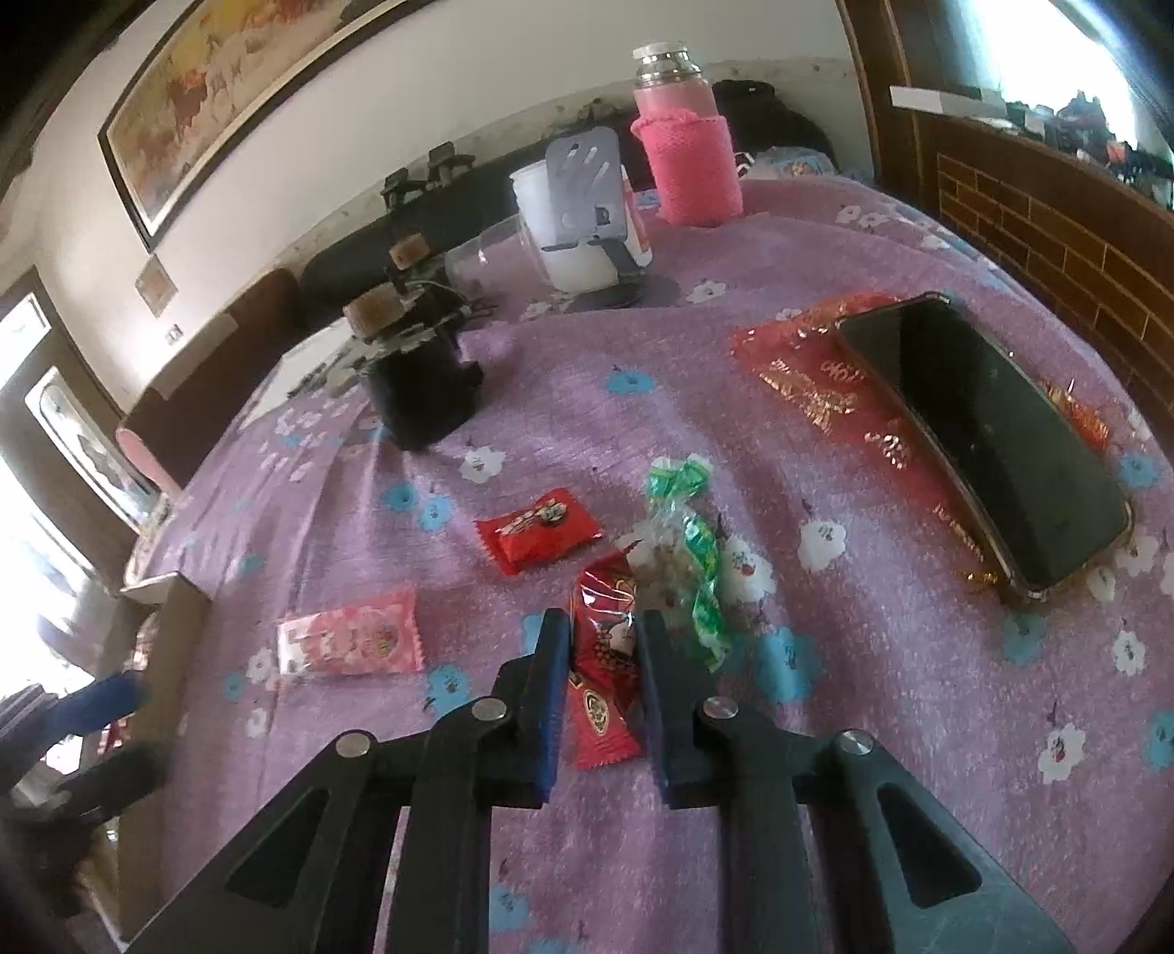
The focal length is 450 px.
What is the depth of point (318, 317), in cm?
133.1
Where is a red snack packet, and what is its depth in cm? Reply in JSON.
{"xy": [544, 531], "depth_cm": 16.6}
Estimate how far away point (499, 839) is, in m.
0.107
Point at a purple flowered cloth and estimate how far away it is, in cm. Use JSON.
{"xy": [593, 382], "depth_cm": 21.7}
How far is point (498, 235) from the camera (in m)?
0.309
